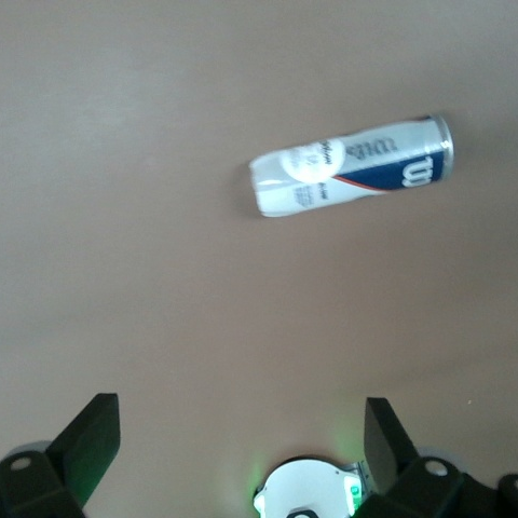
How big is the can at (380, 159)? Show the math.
Actual span ~ 21.7 cm
Edges: (254, 188), (452, 144)
Span in the image = sqrt((452 - 254)**2 + (188 - 144)**2) = 203 px
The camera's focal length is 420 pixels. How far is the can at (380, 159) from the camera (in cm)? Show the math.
Distance = focal length * actual span / span in the image = 420 * 21.7 / 203 = 44.9 cm
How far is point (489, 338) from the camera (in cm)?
61.2
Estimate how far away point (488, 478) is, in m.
0.721
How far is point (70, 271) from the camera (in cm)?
57.4
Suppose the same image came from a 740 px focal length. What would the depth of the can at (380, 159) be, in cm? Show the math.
Distance = focal length * actual span / span in the image = 740 * 21.7 / 203 = 79.1 cm
